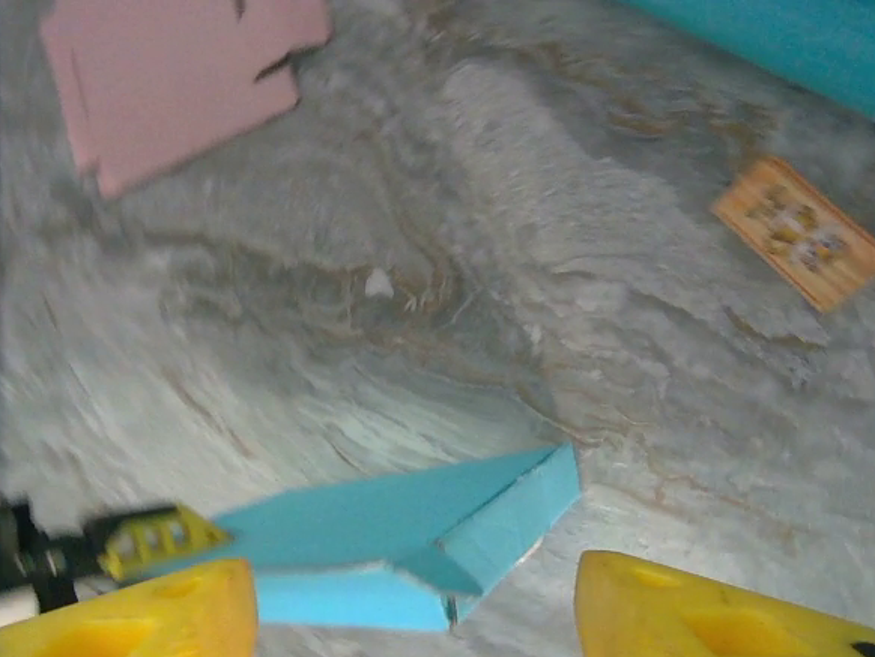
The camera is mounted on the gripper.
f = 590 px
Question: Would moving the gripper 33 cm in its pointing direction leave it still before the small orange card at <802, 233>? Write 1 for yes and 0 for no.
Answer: 0

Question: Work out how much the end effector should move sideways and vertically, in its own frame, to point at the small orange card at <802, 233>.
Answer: Right 15.1 cm and up 2.1 cm

